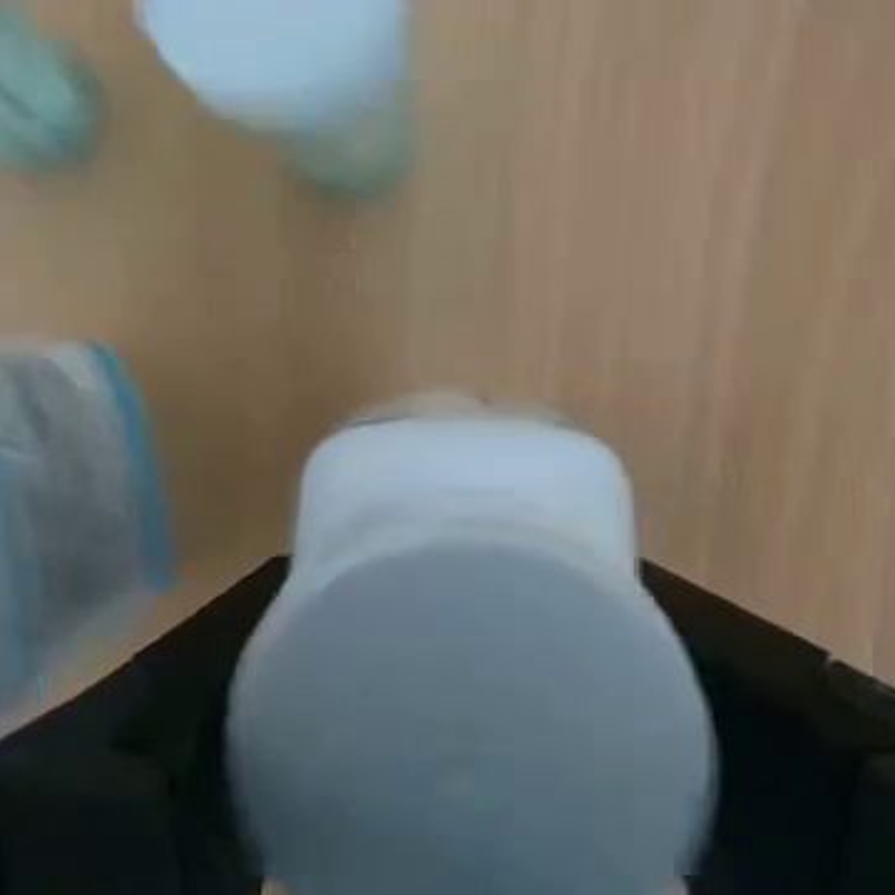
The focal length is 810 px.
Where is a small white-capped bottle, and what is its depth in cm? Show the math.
Location: (458, 647)
Edges: (247, 645), (682, 645)
Size in pixels = 682 - 247 = 435 px
Physical size: about 3.7 cm
Distance = focal length * physical size / size in pixels = 810 * 3.7 / 435 = 6.9 cm
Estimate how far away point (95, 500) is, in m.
0.117
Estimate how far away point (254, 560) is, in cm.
15.1
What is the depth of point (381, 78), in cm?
8.4
